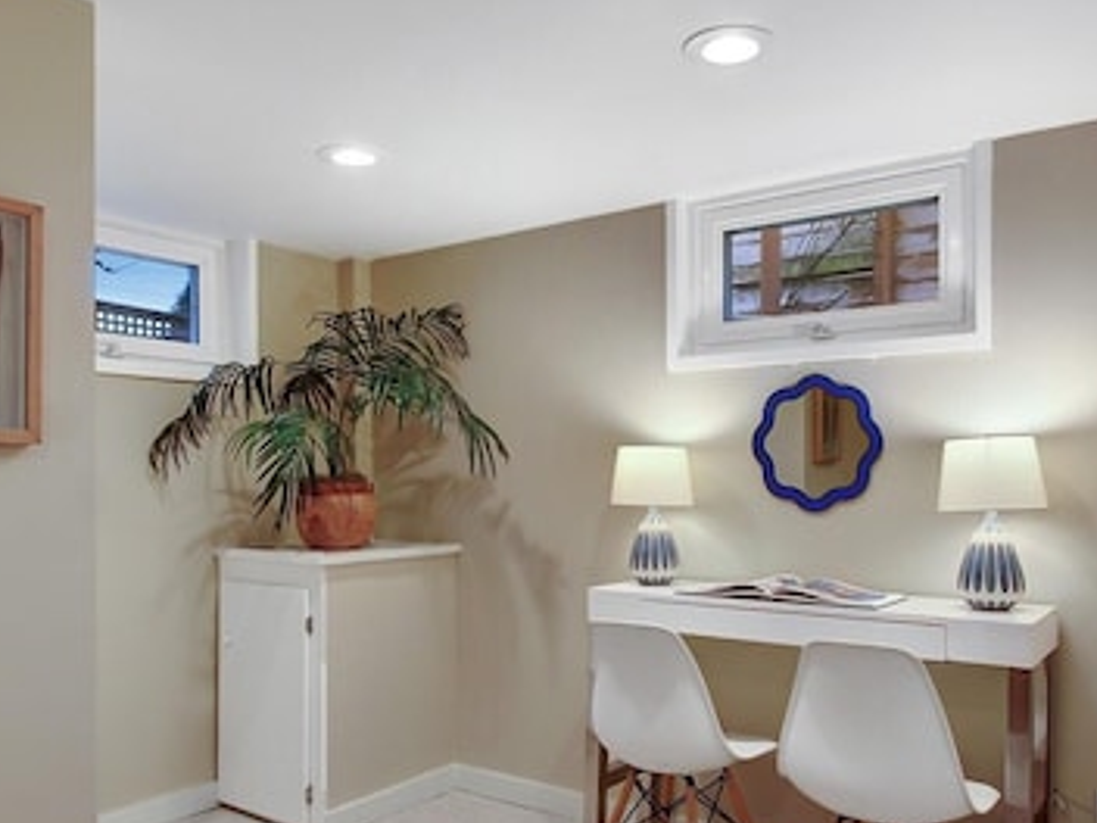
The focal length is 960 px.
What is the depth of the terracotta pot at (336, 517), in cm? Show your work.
Endpoints: (295, 512), (377, 512)
Actual span ≈ 30.6 cm
Apparent span = 377 - 295 = 82 px
Distance from the camera = focal length · actual span / apparent span = 960 · 30.6 / 82 = 358.2 cm
